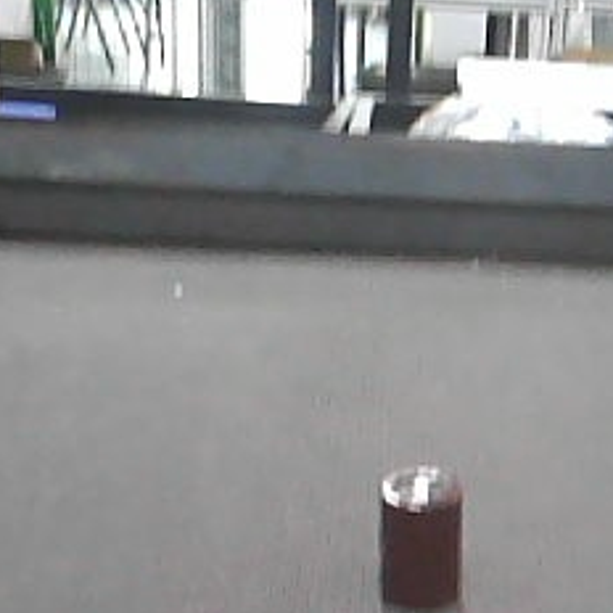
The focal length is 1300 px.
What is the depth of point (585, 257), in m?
0.940
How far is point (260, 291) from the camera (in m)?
0.819
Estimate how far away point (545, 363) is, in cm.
71.6
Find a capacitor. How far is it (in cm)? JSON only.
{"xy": [424, 537], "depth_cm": 45.2}
